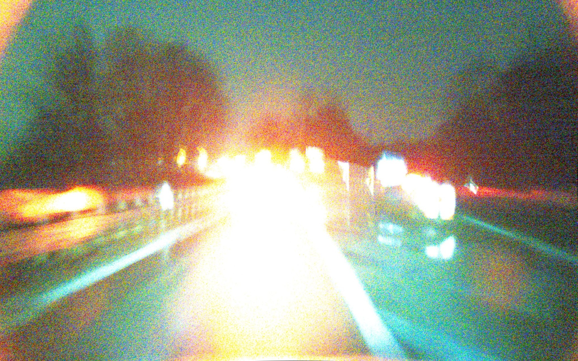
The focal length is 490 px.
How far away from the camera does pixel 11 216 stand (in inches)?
295

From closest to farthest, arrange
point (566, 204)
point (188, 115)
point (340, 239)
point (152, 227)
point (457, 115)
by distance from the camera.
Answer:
1. point (340, 239)
2. point (152, 227)
3. point (457, 115)
4. point (566, 204)
5. point (188, 115)

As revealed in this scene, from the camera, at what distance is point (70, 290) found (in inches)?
269

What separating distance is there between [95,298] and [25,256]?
6.92ft

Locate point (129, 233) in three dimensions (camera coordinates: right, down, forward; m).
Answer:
(-4.40, 1.43, 13.04)

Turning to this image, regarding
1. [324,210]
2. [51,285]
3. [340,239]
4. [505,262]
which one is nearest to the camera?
[51,285]

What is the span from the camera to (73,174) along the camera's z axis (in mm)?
37336

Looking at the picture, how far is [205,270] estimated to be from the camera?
8170mm

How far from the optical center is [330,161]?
206 ft

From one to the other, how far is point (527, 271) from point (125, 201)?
9313mm

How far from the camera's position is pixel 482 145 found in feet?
58.7

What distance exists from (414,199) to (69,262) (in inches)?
599

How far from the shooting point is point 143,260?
9.48 m

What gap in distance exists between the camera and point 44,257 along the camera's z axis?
8.42 metres

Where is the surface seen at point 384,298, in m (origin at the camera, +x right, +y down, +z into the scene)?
(1.20, 1.53, 6.44)

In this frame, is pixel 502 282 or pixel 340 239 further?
pixel 340 239

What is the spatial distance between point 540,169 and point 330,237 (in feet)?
132

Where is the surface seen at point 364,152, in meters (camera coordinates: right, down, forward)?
(4.76, -1.64, 32.76)

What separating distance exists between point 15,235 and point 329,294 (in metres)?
4.60

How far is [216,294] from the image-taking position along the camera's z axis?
660 centimetres

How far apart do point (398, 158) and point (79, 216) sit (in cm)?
2552

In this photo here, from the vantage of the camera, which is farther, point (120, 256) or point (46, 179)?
point (46, 179)

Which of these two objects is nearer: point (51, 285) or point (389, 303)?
point (389, 303)
